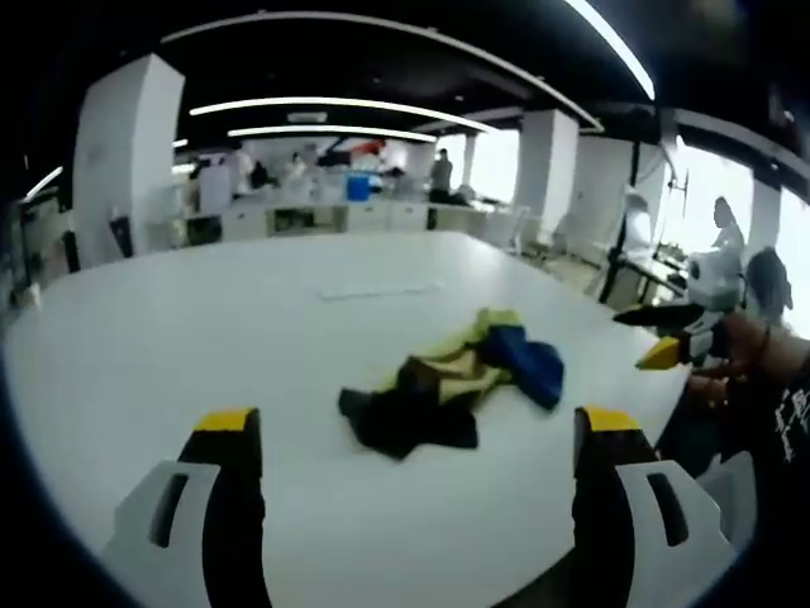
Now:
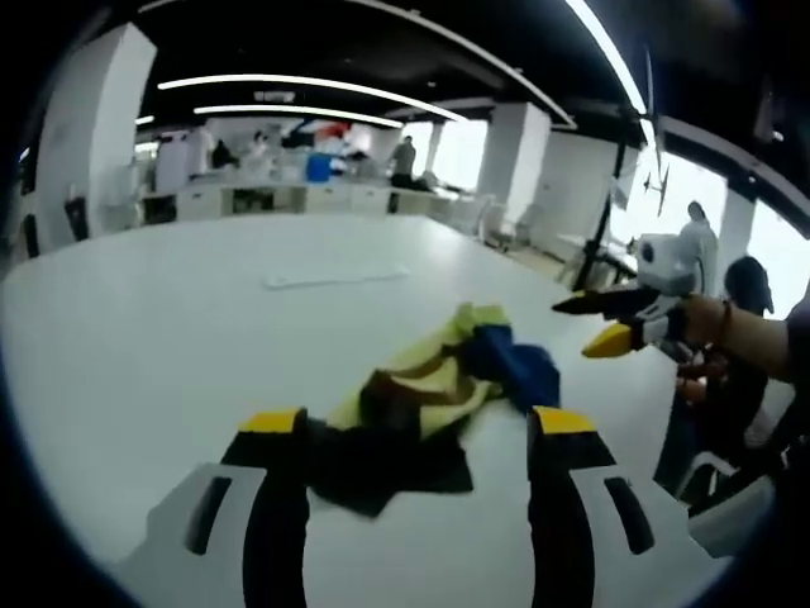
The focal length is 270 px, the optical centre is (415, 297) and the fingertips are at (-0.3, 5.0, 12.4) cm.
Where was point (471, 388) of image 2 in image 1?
[483, 371]
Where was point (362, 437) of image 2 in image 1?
[394, 398]
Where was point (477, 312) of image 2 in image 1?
[493, 315]
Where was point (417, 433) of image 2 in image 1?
[436, 397]
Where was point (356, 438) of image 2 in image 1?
[388, 399]
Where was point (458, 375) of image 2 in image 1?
[475, 363]
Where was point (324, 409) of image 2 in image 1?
[369, 385]
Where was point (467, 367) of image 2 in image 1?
[483, 358]
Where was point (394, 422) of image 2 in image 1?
[419, 387]
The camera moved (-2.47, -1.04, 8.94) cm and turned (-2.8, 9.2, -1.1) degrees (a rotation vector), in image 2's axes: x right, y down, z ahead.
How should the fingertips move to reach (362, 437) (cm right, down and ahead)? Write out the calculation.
Same point in image 1: (394, 398)
Lens distortion: too large to triangulate
Estimated depth ≈ 18.4 cm
Right of the camera ≈ -4.0 cm
Down from the camera ≈ 10.7 cm
From the fingertips = (right, down, depth) - fingertips = (-4.0, 10.7, 18.4) - (-0.3, 5.0, 12.4) = (-3.7, 5.7, 6.0) cm
Is that point where the fingertips would close? no
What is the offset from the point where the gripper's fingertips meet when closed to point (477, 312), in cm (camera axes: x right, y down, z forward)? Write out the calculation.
Same point in image 1: (493, 315)
Lens distortion: too large to triangulate
Estimated depth ≈ 34.7 cm
Right of the camera ≈ 8.2 cm
Down from the camera ≈ 1.9 cm
From the fingertips = (right, down, depth) - fingertips = (8.2, 1.9, 34.7) - (-0.3, 5.0, 12.4) = (8.5, -3.1, 22.3) cm
Is that point where the fingertips would close? no
